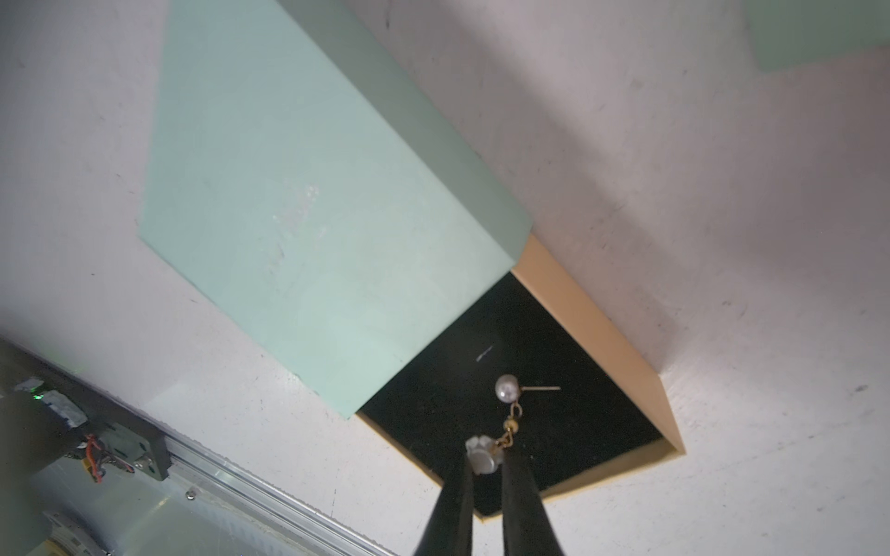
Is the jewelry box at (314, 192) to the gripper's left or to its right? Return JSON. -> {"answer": "left"}
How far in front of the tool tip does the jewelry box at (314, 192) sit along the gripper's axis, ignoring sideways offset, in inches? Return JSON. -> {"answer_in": 0.8}
